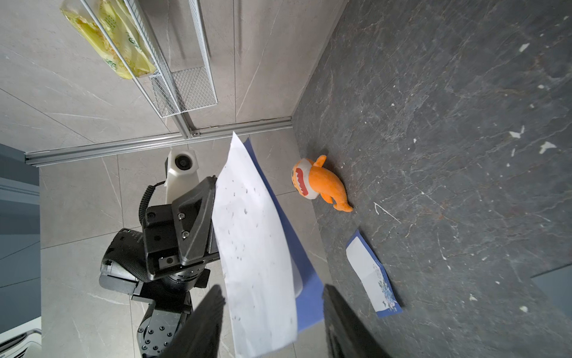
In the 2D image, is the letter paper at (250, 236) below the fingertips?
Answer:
no
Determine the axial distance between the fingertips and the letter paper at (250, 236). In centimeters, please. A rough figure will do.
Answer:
4 centimeters
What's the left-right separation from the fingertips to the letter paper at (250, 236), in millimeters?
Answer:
left 17 millimeters
